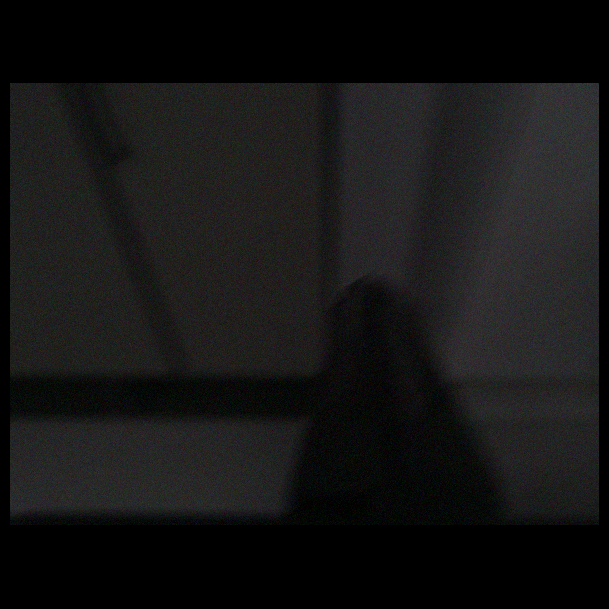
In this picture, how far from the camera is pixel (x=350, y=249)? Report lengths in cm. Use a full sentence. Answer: The estimated depth of pixel (x=350, y=249) from the camera is 77.5 centimetres.
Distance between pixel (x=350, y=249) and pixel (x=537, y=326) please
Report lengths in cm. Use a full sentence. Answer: A straight line from pixel (x=350, y=249) to pixel (x=537, y=326) would be 36.2 centimetres long.
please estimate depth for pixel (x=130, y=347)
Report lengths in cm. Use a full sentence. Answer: From the viewpoint of this photo, pixel (x=130, y=347) is 60.1 centimetres away.
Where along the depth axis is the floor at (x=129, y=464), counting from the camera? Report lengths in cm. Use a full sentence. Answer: The floor at (x=129, y=464) appears at a camera distance of 68.3 centimetres.
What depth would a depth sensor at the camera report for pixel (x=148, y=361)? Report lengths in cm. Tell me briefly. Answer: The distance from the camera to pixel (x=148, y=361) is 61.9 centimetres.
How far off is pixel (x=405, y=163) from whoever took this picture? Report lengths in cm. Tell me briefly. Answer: The picture puts pixel (x=405, y=163) at a depth of 65.7 centimetres.
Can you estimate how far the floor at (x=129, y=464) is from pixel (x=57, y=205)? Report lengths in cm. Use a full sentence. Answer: The distance of pixel (x=57, y=205) from the floor at (x=129, y=464) is about 43.9 centimetres.
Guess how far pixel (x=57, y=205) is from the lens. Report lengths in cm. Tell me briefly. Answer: Pixel (x=57, y=205) has a depth from the camera of 45.1 centimetres.
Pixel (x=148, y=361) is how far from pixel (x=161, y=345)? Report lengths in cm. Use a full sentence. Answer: Taking depth into account, pixel (x=161, y=345) and pixel (x=148, y=361) are 4.5 centimetres apart.
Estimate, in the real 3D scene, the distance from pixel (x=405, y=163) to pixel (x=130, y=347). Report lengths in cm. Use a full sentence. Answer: The actual distance between pixel (x=405, y=163) and pixel (x=130, y=347) is close to 51.6 centimetres.
